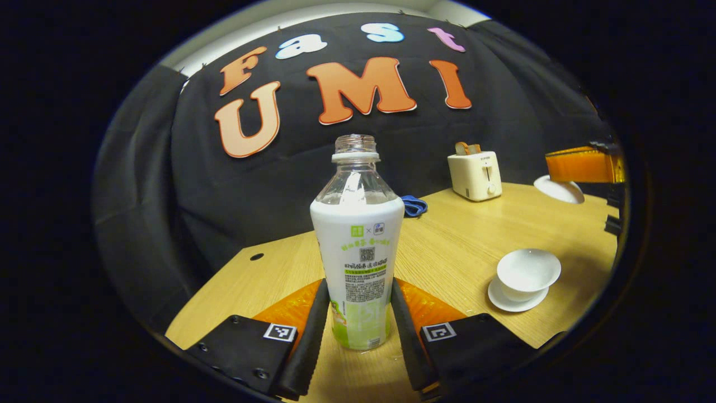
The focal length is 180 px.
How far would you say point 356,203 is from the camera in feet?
0.285

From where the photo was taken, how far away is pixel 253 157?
1.704 ft

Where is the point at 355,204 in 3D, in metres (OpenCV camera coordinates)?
(-0.001, 0.000, 0.087)

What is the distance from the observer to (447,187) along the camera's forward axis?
650mm

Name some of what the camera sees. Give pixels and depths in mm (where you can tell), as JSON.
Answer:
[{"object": "bottle", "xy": [358, 246], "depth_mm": 90}, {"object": "cup", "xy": [527, 274]}, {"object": "table", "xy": [464, 240], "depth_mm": 284}]

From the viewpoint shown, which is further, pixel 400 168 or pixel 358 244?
pixel 400 168

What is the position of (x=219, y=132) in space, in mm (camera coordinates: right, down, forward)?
(-533, -315, 482)

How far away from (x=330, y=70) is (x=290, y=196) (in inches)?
21.03

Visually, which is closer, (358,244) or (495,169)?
(358,244)

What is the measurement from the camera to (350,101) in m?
0.494

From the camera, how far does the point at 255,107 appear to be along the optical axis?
474 mm

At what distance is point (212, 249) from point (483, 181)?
1.086 m

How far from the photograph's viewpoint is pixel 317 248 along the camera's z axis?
0.456 metres

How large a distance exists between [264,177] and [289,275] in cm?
38.7

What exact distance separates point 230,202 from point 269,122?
14.22 inches

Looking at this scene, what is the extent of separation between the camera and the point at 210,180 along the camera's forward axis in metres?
0.516

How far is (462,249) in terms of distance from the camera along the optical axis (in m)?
0.260

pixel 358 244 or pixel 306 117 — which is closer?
pixel 358 244
